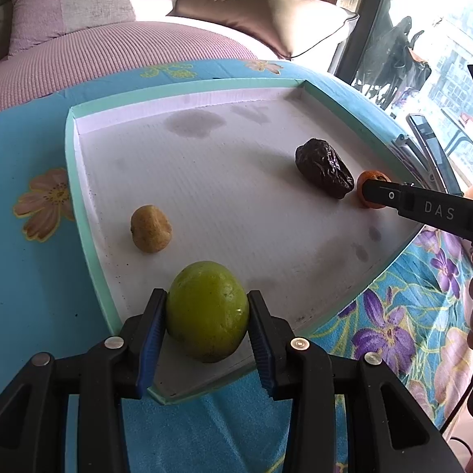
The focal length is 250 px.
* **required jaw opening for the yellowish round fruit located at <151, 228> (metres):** 0.023
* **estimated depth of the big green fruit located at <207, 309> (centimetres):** 9.7
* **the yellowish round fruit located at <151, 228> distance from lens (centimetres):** 13.5
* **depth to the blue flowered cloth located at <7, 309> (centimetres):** 11.6
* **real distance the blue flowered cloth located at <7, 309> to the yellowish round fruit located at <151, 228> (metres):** 0.109
